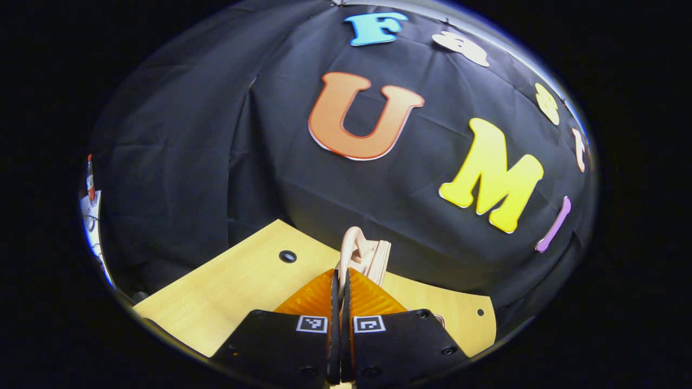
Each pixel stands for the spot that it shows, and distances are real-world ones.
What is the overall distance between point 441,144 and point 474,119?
156 mm

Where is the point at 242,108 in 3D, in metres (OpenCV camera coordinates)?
(-0.354, -0.344, 0.437)

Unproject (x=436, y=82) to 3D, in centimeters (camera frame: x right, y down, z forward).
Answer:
(26.5, -37.9, 34.0)

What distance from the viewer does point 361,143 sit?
0.44 m

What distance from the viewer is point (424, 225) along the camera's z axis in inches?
17.76

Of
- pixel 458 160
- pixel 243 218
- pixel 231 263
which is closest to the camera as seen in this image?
pixel 231 263

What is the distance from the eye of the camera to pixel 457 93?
33.2cm

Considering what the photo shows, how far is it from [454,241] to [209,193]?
83.3cm

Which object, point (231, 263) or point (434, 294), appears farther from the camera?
point (434, 294)

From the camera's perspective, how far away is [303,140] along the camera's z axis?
18.48 inches

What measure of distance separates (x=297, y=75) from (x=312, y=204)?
1.616 ft

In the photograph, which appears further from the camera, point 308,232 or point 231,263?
point 308,232

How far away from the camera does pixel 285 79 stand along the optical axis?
0.42m

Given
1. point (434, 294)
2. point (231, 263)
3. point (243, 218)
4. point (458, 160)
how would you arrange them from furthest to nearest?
point (243, 218)
point (434, 294)
point (458, 160)
point (231, 263)

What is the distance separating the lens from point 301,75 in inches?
16.30

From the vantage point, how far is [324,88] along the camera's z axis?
41.8 cm

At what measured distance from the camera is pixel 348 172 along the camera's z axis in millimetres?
465

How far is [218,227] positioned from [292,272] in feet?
1.28

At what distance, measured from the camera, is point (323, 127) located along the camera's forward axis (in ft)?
1.48

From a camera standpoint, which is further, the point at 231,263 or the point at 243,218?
the point at 243,218

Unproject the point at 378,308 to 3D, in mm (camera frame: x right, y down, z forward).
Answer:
(19, 74, 79)

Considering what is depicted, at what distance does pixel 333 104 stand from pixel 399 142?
0.23 m

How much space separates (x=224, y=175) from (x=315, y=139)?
1.166 feet
